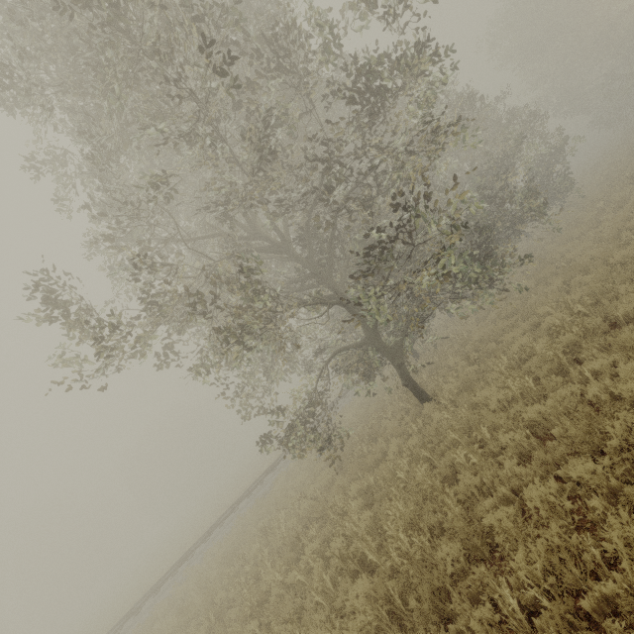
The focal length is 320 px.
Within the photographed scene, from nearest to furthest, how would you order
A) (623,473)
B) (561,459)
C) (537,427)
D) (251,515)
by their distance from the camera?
(623,473) → (561,459) → (537,427) → (251,515)

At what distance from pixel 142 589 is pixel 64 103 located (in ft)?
101

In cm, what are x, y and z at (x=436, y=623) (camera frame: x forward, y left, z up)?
(464, -175, -449)

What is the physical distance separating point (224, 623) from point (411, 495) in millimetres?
6615

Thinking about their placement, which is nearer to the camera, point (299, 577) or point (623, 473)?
point (623, 473)

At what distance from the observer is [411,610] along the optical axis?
15.1ft

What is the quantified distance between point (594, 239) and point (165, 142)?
15973 millimetres

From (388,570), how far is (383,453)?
554 cm

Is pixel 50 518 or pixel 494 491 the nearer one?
pixel 494 491

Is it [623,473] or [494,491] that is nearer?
[623,473]

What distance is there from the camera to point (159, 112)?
26.2 feet

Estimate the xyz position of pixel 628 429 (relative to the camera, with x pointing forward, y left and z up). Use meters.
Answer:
(4.65, -4.57, -1.65)

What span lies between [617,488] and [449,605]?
2827 mm

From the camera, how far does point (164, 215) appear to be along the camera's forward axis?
12469mm

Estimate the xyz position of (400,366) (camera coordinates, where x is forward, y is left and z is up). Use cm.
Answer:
(1102, -291, -171)

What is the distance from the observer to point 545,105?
31.2m

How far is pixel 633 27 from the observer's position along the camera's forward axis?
80.5 ft

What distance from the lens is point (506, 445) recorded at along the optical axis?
6.59 metres

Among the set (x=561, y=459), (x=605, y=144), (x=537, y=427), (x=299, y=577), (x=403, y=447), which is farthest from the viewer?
(x=605, y=144)

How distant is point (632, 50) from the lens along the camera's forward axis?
2742 cm

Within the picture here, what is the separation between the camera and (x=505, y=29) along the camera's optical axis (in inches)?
1096
